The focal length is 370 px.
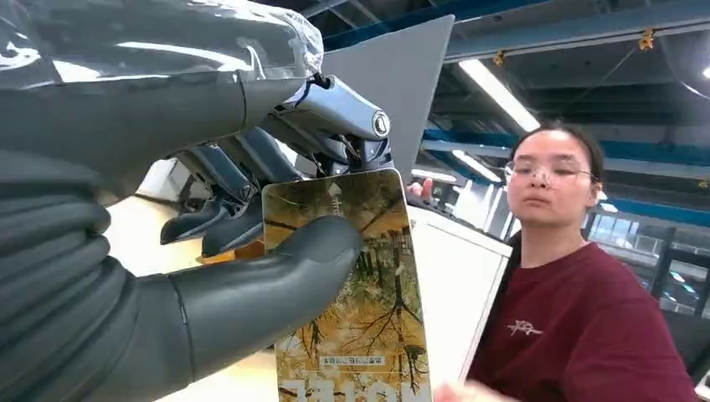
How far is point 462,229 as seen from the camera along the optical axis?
1.493ft

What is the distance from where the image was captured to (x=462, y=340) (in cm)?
48.3
